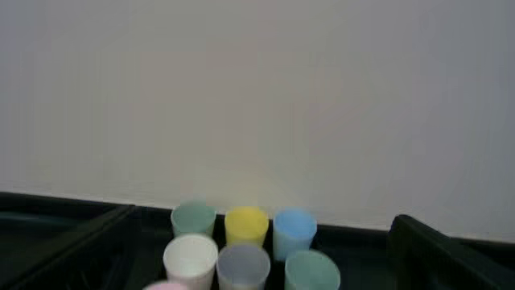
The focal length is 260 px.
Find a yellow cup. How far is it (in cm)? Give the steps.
Position in the image: (245, 218)
Edges: (224, 224), (268, 227)
Size in the image = √((268 - 224)² + (227 - 224)²) = 44 px
Real size ≈ 7.4 cm
Depth = focal length · real size / size in the image = 260 · 7.4 / 44 = 43.7 cm
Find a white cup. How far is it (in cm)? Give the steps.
Position in the image: (190, 256)
Edges: (163, 261), (216, 261)
Size in the image = 216 - 163 = 53 px
Real size ≈ 7.3 cm
Depth = focal length · real size / size in the image = 260 · 7.3 / 53 = 35.8 cm
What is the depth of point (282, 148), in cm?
45.3
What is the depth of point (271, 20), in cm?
38.7
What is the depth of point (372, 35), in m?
0.390
